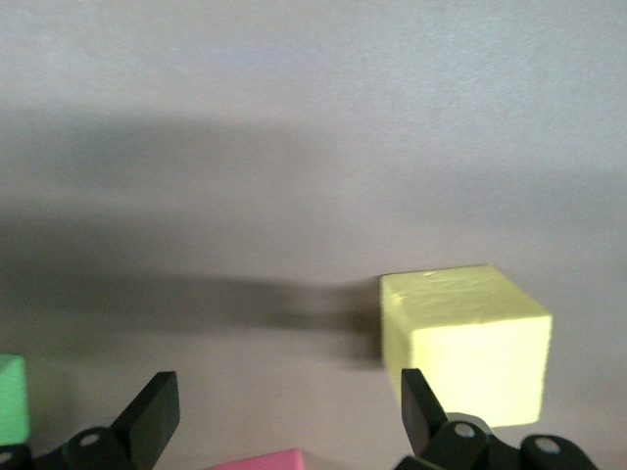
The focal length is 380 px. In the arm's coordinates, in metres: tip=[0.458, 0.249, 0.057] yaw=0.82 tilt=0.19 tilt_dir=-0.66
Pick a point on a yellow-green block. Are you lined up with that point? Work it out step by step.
Yellow-green block: pixel (462, 325)
Where the gripper would land: (294, 308)
Offset right in the picture ≈ 0.079 m
Offset up in the picture ≈ 0.015 m (measured parallel to the ground, though from here the point appears below the landing spot)
Picture right, in the arm's axes = (cos(yaw), sin(yaw)) = (cos(0.82), sin(0.82)) = (0.682, 0.731)
Picture up, in the arm's axes = (-sin(yaw), cos(yaw)) = (-0.731, 0.682)
Move = offset right × picture right + offset up × picture up = 0.079 × (0.682, 0.731) + 0.015 × (-0.731, 0.682) = (0.043, 0.068) m
Goal = tip + move = (0.458, 0.249) + (0.043, 0.068) = (0.501, 0.317) m
Length of the move = √(0.043² + 0.068²) = 0.080 m
Lined up (within 0.02 m)? 0.080 ≥ 0.02, so no
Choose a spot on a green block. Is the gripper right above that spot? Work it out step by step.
Green block: pixel (18, 399)
Where the gripper would land: (294, 308)
Offset right in the picture ≈ -0.168 m
Offset up in the picture ≈ -0.054 m
Picture right, in the arm's axes = (cos(yaw), sin(yaw)) = (cos(0.82), sin(0.82)) = (0.682, 0.731)
Picture up, in the arm's axes = (-sin(yaw), cos(yaw)) = (-0.731, 0.682)
Move = offset right × picture right + offset up × picture up = -0.168 × (0.682, 0.731) + (-0.054) × (-0.731, 0.682) = (-0.075, -0.160) m
Goal = tip + move = (0.458, 0.249) + (-0.075, -0.160) = (0.383, 0.089) m
Length of the move = √((-0.075)² + (-0.160)²) = 0.177 m
Lined up (within 0.02 m)? 0.177 ≥ 0.02, so no
